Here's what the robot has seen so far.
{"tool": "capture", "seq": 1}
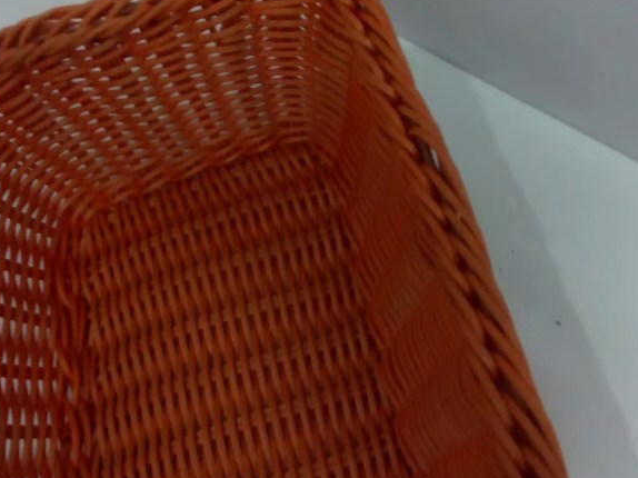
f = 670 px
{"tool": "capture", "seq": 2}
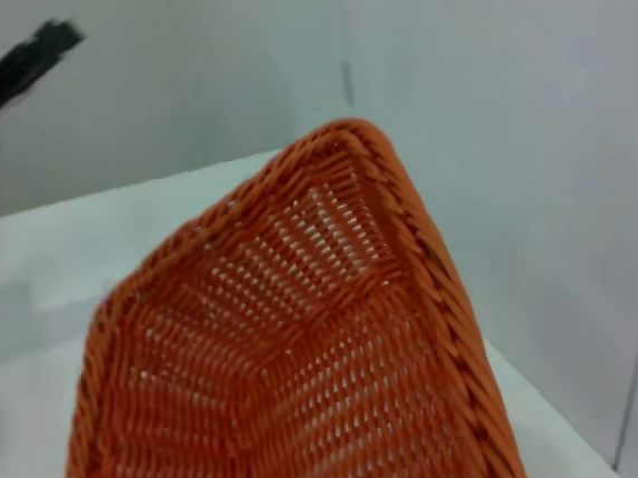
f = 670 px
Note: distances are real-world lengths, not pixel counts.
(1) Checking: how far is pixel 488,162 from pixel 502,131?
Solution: 3.2 cm
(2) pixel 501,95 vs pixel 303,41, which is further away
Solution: pixel 303,41
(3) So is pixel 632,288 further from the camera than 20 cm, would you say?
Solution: yes
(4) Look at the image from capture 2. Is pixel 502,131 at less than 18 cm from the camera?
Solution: no
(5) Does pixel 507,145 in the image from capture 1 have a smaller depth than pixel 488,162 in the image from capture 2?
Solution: yes
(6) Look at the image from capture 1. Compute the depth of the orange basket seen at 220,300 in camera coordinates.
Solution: 30.5 cm
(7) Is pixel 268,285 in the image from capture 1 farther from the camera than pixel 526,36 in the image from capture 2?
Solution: no
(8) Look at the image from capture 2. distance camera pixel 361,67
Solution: 57.1 cm
